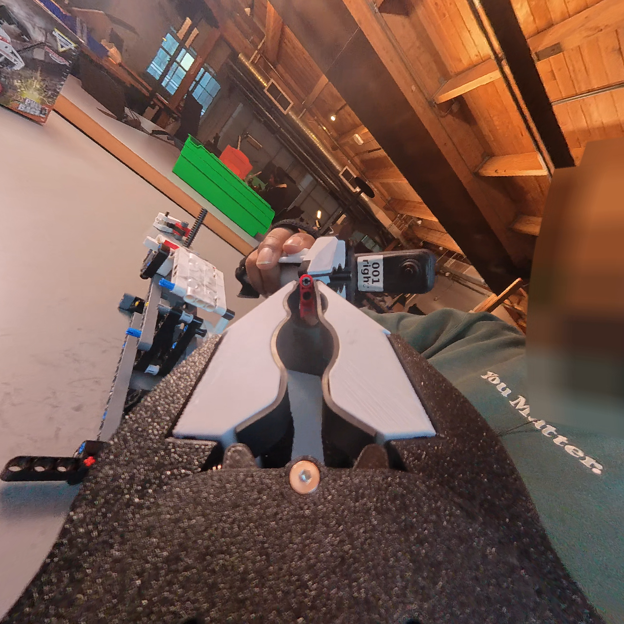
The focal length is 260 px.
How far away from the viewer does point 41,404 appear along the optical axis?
0.144 m

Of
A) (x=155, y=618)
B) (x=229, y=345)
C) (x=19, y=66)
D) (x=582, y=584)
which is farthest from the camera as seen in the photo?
(x=19, y=66)

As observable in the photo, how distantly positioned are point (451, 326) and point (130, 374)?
445 mm

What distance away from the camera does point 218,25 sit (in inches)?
169.70

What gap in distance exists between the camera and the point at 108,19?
2.369 m

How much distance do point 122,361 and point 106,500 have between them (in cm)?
15.7

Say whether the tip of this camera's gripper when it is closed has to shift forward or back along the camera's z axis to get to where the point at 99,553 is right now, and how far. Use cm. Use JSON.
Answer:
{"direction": "back", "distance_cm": 10.9}

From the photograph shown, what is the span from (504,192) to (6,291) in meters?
5.494

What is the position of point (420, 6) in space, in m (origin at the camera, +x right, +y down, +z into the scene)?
(1.176, -3.304, 2.833)

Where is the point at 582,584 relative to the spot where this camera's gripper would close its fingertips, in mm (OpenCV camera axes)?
(183, 199, 24)

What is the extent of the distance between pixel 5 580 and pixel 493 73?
393.0 cm

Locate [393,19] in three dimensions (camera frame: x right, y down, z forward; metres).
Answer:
(0.941, -3.382, 3.025)

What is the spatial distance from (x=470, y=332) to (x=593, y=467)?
0.231 meters

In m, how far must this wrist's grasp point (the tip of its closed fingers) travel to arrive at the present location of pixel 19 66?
0.551

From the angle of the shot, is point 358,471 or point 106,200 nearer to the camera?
point 358,471

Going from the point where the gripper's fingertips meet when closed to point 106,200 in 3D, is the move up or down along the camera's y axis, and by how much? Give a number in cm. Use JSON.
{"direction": "up", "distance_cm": 14.9}

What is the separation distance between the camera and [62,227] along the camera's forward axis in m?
0.270

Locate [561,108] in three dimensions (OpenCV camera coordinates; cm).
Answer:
(253.8, -207.1, 266.3)

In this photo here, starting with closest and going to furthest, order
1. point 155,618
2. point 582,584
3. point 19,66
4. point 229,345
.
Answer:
point 155,618, point 229,345, point 582,584, point 19,66

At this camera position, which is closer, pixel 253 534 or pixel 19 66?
pixel 253 534

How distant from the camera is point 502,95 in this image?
2.962 metres

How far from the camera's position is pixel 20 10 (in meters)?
0.327

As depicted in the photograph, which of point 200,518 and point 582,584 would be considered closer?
point 200,518

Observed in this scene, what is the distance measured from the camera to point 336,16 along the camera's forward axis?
121.46 inches

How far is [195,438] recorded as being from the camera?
0.063 metres

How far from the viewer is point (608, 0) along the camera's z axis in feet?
5.957
